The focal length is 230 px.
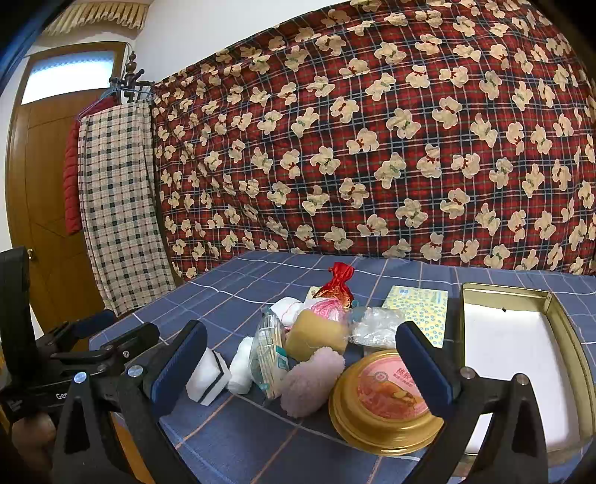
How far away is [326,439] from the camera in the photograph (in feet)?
0.55

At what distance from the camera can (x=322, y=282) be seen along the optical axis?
1.611 feet

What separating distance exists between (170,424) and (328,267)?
477mm

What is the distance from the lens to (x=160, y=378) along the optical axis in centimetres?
6.1

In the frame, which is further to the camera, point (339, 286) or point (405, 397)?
point (339, 286)

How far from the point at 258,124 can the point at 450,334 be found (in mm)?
662

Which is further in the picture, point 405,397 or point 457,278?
point 457,278

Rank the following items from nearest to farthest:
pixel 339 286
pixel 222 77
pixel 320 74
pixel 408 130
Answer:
pixel 339 286, pixel 408 130, pixel 320 74, pixel 222 77

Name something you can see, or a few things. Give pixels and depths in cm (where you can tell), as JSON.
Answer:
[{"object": "round gold tin", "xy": [384, 402], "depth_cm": 15.2}, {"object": "wooden door", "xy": [48, 186]}, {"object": "yellow patterned packet", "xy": [421, 309], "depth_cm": 26.0}, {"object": "red pouch", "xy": [337, 285], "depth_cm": 35.0}, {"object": "open gold box", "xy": [522, 357]}, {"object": "tan sponge", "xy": [317, 333], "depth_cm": 24.3}]

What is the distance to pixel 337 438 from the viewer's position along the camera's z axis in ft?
0.55

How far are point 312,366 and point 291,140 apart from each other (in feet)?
1.73

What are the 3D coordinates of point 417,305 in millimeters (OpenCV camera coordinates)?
(153, 65, 270)

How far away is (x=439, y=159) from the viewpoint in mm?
402

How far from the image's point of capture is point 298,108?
1.660 ft

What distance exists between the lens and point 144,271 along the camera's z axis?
88.0 cm

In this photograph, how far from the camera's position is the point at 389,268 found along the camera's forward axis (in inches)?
19.96

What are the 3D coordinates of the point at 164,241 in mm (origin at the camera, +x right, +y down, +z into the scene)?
(-632, -72, 929)

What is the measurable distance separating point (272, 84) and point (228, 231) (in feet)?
1.74
